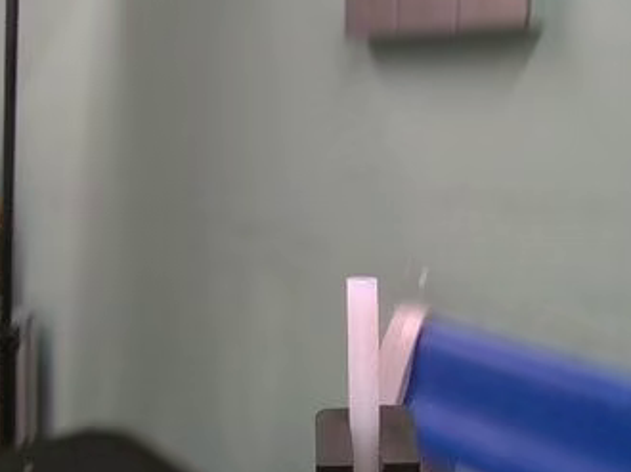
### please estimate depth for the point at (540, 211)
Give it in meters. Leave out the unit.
0.790

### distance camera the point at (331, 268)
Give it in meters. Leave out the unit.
1.027

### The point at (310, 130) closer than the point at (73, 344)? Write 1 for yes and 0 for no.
1

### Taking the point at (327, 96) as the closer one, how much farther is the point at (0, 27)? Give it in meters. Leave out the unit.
0.841

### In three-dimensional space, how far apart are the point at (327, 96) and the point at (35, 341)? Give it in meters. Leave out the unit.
1.099

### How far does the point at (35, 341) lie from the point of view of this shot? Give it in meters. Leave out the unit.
1.765

